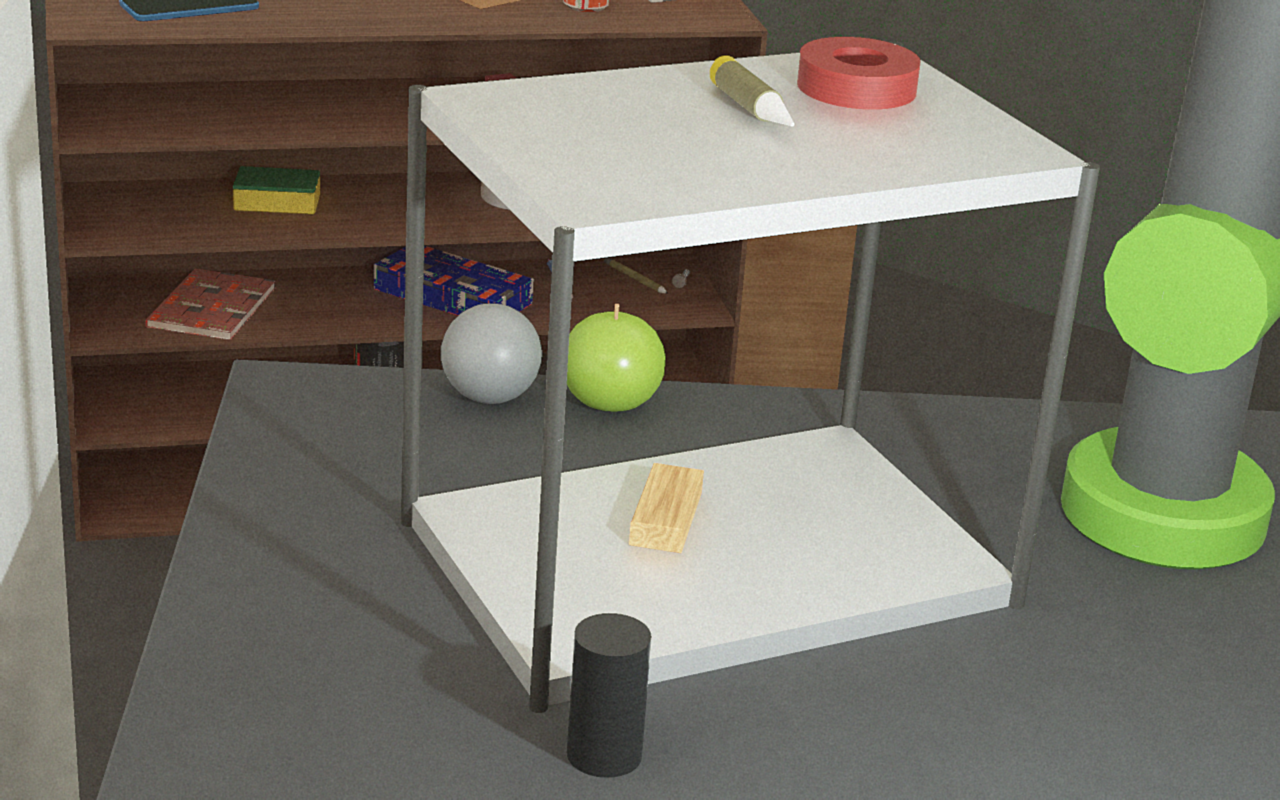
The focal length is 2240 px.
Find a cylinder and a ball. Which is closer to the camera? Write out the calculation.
Cylinder: at (608, 694), depth ~ 112.5 cm
Ball: at (491, 353), depth ~ 146.1 cm
Comparison: 112.5 < 146.1
Closer: cylinder
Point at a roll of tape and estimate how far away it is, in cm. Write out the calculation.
Position in the image: (858, 73)
Edges: (799, 65), (917, 80)
Size in pixels = sqrt((917 - 799)**2 + (80 - 65)**2) = 119 px
Actual size ~ 6.6 cm
Depth = focal length * actual size / size in pixels = 2240 * 6.6 / 119 = 124.2 cm
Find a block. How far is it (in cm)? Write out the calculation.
Position in the image: (666, 508)
Edges: (640, 499), (693, 516)
Size in pixels = sqrt((693 - 640)**2 + (516 - 499)**2) = 56 px
Actual size ~ 3.5 cm
Depth = focal length * actual size / size in pixels = 2240 * 3.5 / 56 = 140.0 cm
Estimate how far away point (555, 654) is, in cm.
121.5
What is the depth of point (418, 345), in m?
1.300
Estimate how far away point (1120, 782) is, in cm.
117.4
